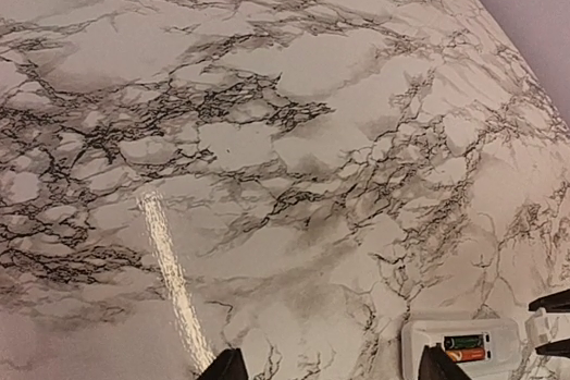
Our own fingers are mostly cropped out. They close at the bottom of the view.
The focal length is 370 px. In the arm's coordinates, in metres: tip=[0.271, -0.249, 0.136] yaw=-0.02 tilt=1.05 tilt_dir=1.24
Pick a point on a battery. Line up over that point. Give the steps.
Battery: pixel (454, 342)
Spot straight below the gripper: (231, 370)
Error right in the image ≈ 0.157 m
Error up in the image ≈ 0.019 m
Image right, in the arm's axes = (cos(yaw), sin(yaw)) = (cos(-0.02), sin(-0.02)) = (1.000, -0.020)
Image up, in the arm's axes = (-sin(yaw), cos(yaw)) = (0.020, 1.000)
Move = error right × image right + error up × image up = 0.157 × (1.000, -0.020) + 0.019 × (0.020, 1.000) = (0.157, 0.016) m
Goal = tip + move = (0.271, -0.249) + (0.157, 0.016) = (0.428, -0.233) m
Length of the move = √(0.157² + 0.016²) = 0.158 m
Lined up before moving (within 0.02 m)? 0.158 ≥ 0.02, so no
